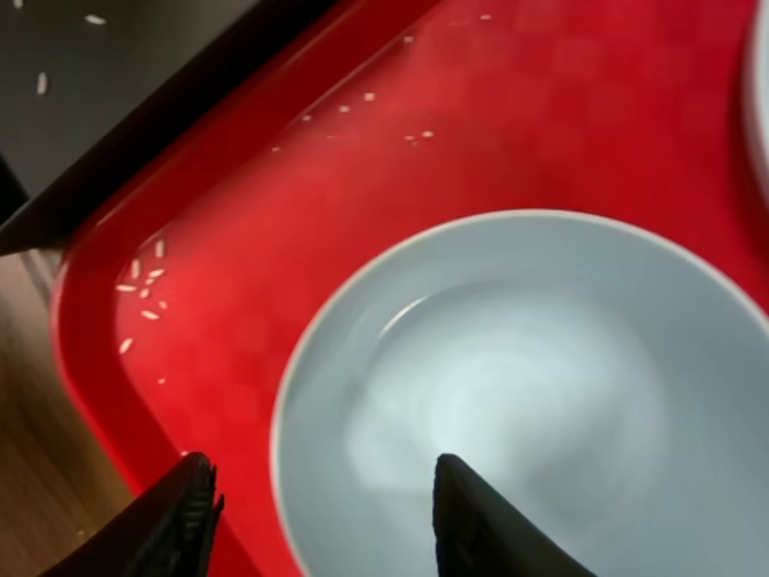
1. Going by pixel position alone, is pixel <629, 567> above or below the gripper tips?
below
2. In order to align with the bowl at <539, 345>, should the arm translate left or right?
right
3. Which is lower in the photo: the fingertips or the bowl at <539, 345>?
the fingertips
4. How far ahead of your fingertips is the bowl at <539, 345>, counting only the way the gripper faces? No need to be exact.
7 centimeters
